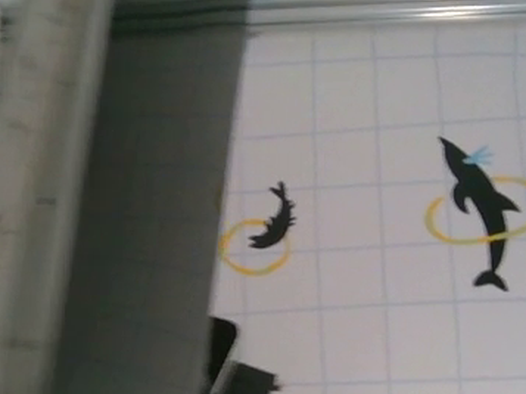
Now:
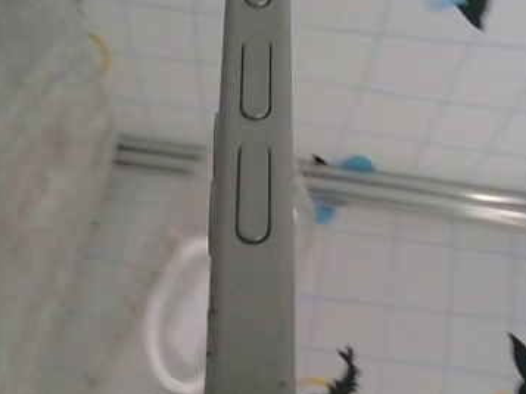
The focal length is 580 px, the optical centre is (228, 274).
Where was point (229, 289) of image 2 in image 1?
moved
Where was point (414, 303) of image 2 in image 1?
[341, 125]
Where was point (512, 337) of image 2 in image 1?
[442, 140]
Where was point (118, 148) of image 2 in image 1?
[2, 22]
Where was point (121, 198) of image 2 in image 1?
hidden
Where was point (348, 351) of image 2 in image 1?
[280, 187]
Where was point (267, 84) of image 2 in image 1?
out of view
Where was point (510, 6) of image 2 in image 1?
out of view
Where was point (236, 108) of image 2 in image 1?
moved
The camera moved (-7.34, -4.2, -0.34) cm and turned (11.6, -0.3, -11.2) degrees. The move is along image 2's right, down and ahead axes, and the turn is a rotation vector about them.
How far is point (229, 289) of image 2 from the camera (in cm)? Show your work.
Same point in image 1: it moved, so can't triangulate
Estimated depth: about 6.9 cm
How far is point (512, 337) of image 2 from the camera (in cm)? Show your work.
Same point in image 1: (442, 140)
Lens distortion: small
With the camera's turn undone = (442, 140) rotated by (-11.6, 0.3, 11.2) degrees = (452, 302)
Parallax in x = 452 - 512 = -60 px
Pixels from centre = 452 - 228 = 224 px
Depth = (focal length * move right - pixels from centre * move ahead) / parallax = (580 * (-7.34) - 224 * (-0.34)) / (-60) = (-4257.2 - (-76.16)) / (-60) = -4181.04 / (-60) = 69.7 cm
